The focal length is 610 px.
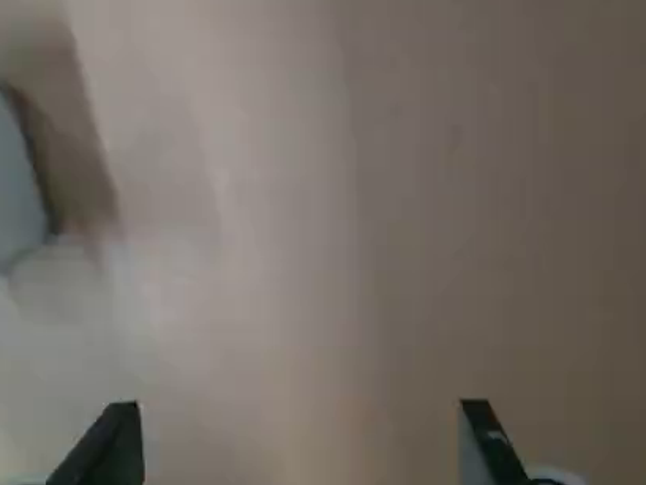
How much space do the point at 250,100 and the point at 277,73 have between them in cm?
3.3

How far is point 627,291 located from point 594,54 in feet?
0.647

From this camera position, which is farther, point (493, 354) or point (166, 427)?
point (166, 427)

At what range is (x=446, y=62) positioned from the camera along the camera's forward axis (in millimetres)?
458

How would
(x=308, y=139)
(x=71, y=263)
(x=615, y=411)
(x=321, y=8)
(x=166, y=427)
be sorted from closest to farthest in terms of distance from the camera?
(x=321, y=8) → (x=308, y=139) → (x=615, y=411) → (x=71, y=263) → (x=166, y=427)

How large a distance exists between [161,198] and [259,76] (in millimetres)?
148

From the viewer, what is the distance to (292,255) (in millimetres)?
550

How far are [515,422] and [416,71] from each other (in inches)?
13.15

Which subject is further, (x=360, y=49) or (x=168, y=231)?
(x=168, y=231)

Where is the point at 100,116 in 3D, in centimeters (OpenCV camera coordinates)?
(-19.6, -11.2, 53.6)

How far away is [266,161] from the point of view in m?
0.520

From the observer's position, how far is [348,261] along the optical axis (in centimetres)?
54.2

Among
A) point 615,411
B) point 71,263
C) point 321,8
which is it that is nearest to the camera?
point 321,8

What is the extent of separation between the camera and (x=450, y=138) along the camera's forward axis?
480mm

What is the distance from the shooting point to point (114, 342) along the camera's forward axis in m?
0.632

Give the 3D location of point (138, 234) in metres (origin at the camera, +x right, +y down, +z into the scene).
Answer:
(-0.172, -0.008, 0.576)

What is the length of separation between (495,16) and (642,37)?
0.346 ft

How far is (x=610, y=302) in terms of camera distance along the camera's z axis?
50.7 cm

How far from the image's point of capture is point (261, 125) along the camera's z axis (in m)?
0.509

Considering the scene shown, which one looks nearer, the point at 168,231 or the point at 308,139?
the point at 308,139

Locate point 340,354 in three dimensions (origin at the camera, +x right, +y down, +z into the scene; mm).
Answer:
(17, 104, 582)

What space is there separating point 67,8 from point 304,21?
0.205 meters

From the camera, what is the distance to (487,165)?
1.584ft
